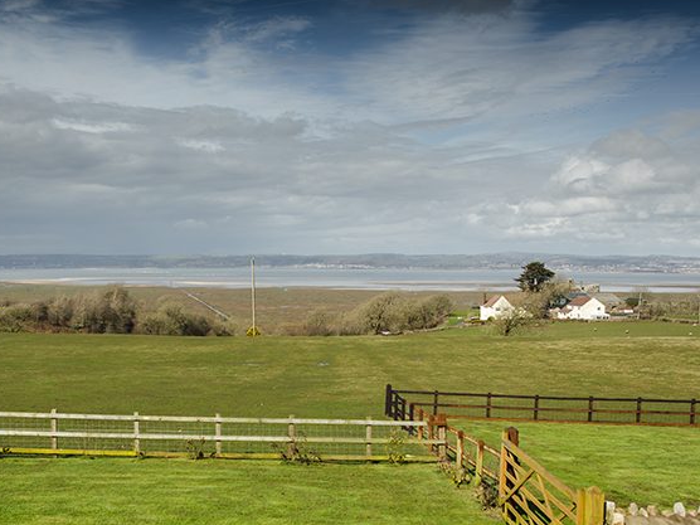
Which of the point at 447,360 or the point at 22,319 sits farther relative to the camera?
the point at 22,319

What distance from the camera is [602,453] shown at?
61.1 feet

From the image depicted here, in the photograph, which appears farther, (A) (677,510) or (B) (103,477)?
(B) (103,477)

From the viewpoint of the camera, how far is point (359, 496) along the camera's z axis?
1359cm

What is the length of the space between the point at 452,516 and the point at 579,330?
59698mm

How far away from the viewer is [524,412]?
3025cm

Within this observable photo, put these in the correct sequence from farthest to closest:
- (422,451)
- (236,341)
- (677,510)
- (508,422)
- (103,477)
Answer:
(236,341)
(508,422)
(422,451)
(103,477)
(677,510)

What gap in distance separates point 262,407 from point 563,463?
45.9ft

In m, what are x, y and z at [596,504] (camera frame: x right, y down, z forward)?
(3.58, 3.61, 9.70)

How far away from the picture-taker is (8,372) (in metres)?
32.9

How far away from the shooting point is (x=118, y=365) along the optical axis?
3689cm

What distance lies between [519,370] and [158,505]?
3158cm

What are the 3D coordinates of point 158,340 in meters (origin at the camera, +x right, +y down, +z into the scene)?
(-15.45, 6.33, 48.66)

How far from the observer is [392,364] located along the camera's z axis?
136ft

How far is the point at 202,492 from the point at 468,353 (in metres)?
35.4

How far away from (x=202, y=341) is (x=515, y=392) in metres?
25.3

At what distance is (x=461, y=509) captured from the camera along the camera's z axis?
13371mm

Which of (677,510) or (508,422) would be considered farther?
(508,422)

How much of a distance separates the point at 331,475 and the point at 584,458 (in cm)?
702

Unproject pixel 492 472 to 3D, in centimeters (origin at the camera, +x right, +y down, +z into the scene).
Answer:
(336, 509, 1543)

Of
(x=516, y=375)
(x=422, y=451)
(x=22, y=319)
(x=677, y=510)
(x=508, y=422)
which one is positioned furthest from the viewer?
(x=22, y=319)

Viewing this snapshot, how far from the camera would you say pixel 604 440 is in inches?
826

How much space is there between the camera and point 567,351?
47.4 metres
